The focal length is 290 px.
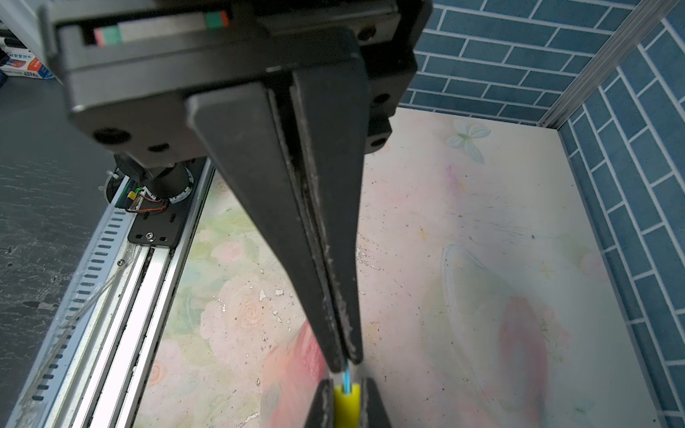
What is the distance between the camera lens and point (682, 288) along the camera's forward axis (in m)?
0.426

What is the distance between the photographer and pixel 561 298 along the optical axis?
18.77 inches

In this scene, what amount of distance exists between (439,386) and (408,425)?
2.52 inches

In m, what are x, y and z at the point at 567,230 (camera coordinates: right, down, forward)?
(0.417, 0.029, 0.543)

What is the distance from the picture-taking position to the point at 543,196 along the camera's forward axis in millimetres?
574

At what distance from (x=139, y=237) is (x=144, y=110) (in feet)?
1.521

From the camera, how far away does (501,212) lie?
21.51 inches

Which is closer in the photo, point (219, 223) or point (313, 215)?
point (313, 215)

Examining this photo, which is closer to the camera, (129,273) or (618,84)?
(129,273)

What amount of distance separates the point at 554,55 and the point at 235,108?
0.743 m

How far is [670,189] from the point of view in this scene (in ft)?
1.512

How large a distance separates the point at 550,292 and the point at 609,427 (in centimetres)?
18.0

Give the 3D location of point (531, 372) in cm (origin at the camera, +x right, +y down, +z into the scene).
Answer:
(27.5, 21.6, 41.6)

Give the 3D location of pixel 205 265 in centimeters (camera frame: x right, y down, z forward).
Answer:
(-20.7, 7.4, 43.8)

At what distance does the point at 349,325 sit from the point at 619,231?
66.8 cm

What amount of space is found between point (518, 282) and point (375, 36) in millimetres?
509

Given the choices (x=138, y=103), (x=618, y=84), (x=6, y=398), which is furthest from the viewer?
(x=618, y=84)

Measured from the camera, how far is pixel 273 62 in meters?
0.069

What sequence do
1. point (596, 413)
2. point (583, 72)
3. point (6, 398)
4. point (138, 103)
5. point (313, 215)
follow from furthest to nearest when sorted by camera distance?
point (583, 72) > point (596, 413) > point (6, 398) > point (313, 215) > point (138, 103)

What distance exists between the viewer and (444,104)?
70.0 centimetres

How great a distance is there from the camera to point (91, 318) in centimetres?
38.7

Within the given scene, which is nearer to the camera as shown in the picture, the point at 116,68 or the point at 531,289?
the point at 116,68

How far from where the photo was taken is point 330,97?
7.2 cm
